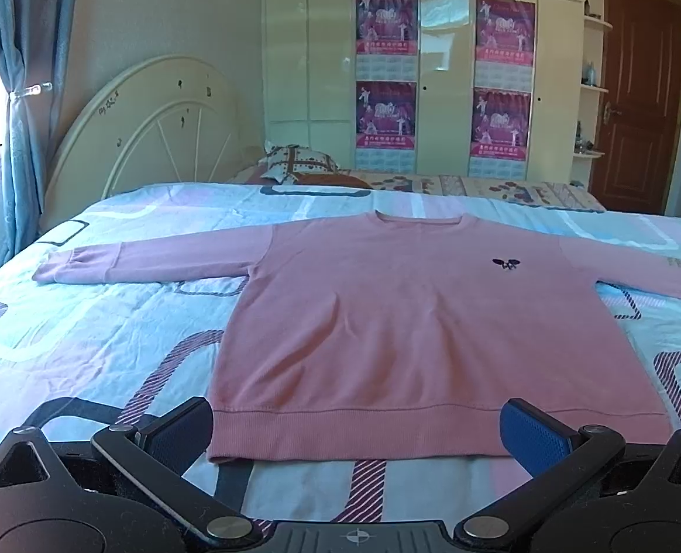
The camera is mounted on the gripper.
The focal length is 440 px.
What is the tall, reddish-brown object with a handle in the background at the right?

A door

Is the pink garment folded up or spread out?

Spread out flat

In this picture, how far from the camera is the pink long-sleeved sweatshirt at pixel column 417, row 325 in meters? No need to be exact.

about 0.51 metres

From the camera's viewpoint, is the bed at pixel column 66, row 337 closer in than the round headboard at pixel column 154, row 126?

yep

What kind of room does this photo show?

A bedroom

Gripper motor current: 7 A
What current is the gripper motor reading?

The gripper motor current reads 7 A.

